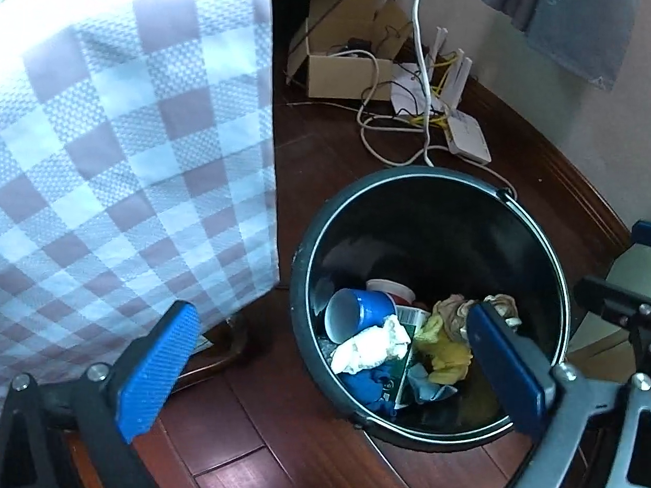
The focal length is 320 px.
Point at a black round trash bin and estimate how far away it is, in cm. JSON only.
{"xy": [438, 232], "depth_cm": 33.8}
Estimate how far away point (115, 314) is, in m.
0.129
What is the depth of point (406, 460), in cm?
32.6
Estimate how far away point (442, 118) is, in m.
0.641
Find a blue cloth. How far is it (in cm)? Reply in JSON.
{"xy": [366, 385], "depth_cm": 30.6}
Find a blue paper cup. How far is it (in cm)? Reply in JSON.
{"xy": [352, 310], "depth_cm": 35.7}
